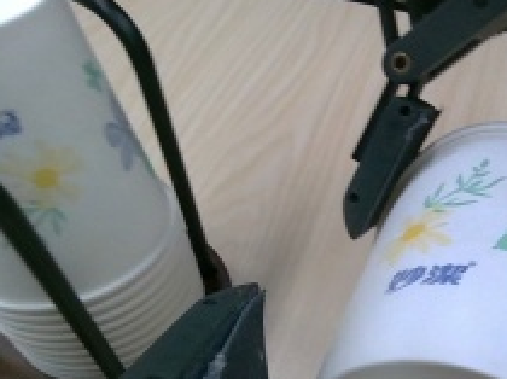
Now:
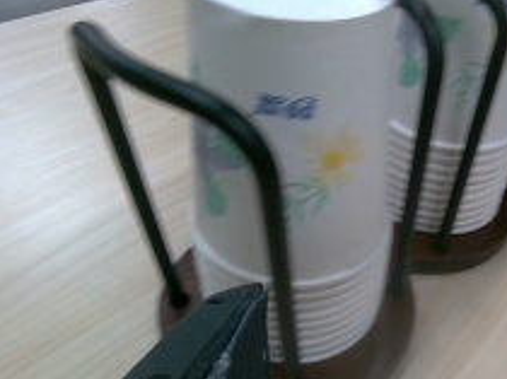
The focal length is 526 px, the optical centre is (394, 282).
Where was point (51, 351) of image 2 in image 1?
out of view
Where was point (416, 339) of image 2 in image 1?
out of view
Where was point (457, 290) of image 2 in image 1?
out of view
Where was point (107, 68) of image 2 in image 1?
out of view
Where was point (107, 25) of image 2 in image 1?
out of view
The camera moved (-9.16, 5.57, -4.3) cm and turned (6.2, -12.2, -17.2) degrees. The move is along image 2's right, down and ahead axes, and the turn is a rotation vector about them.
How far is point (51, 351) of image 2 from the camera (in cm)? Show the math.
In image 1: out of view, so can't triangulate
Depth by eye ≈ 20.4 cm
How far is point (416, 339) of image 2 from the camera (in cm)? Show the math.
In image 1: out of view, so can't triangulate
Depth by eye ≈ 23.2 cm
